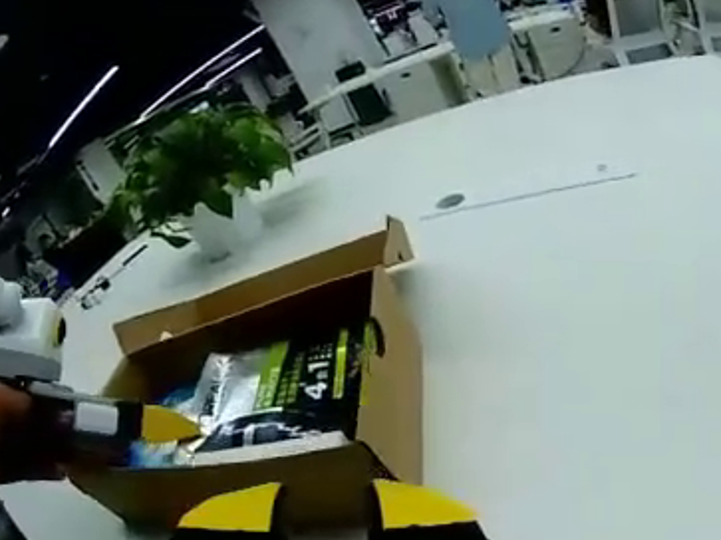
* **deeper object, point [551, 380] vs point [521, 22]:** point [521, 22]
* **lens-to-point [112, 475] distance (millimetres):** 243
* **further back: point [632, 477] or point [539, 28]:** point [539, 28]
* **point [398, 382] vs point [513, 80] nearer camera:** point [398, 382]
